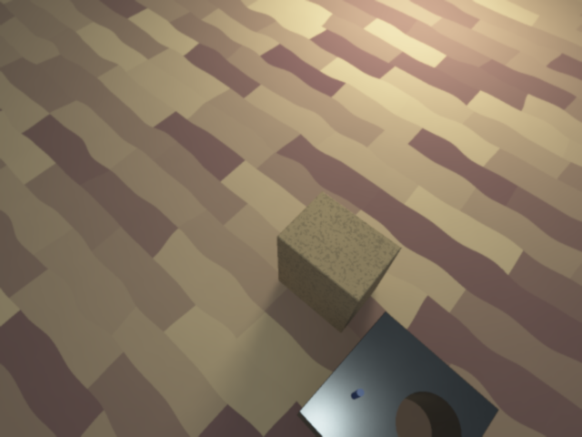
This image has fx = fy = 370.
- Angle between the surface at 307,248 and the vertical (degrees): 90
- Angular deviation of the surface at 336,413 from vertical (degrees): 90
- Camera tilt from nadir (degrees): 30
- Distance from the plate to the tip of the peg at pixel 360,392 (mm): 27
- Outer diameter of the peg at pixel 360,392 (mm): 5
